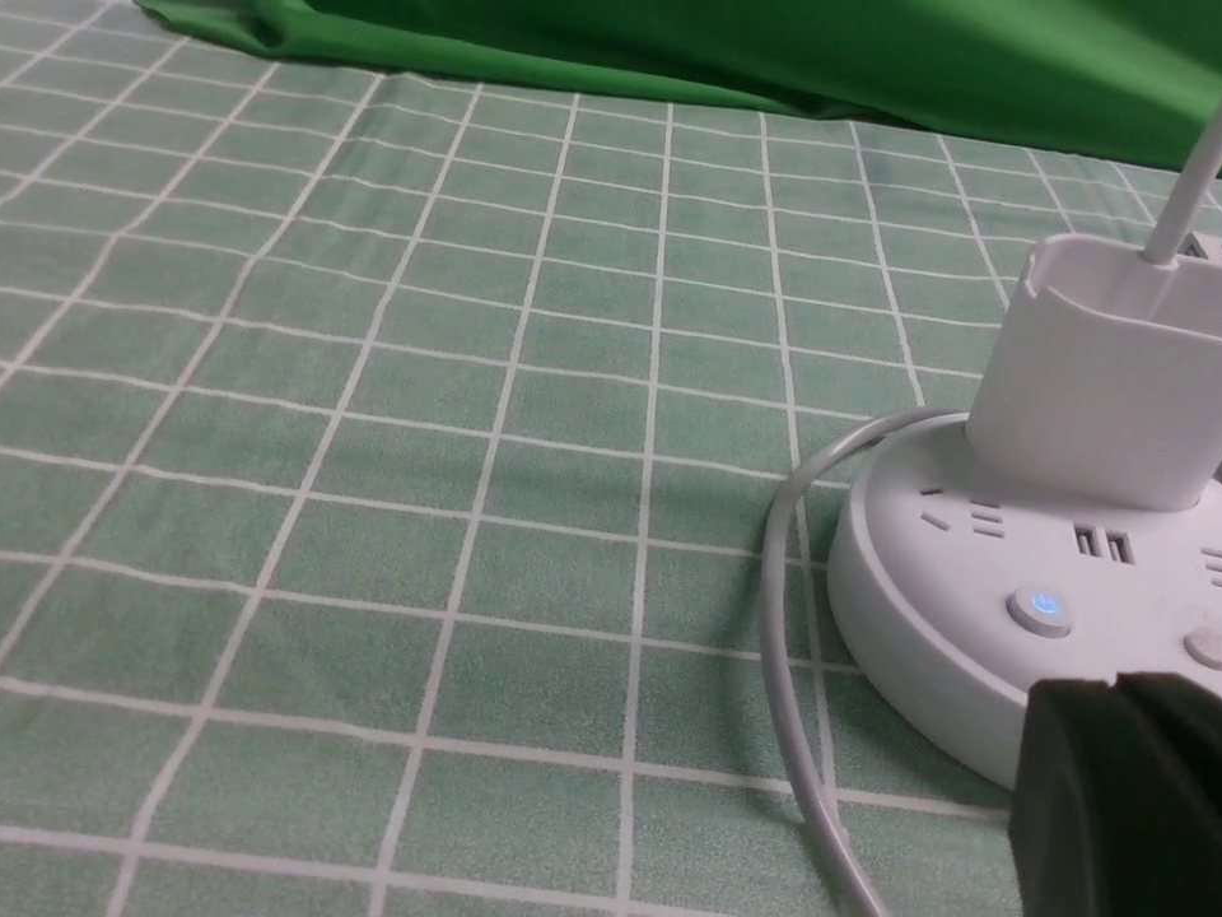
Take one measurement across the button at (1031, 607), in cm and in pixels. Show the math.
Actual span ~ 1.5 cm
Edge pixels: (1009, 600), (1069, 620)
Apparent span = sqrt((1069 - 1009)**2 + (620 - 600)**2) = 63 px
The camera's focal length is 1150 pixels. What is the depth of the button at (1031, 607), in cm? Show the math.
Depth = focal length * actual span / apparent span = 1150 * 1.5 / 63 = 27.4 cm
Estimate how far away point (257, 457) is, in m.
0.34
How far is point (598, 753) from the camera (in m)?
0.27
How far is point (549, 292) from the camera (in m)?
0.43
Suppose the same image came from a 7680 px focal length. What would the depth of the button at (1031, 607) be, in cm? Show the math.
Depth = focal length * actual span / apparent span = 7680 * 1.5 / 63 = 182.9 cm
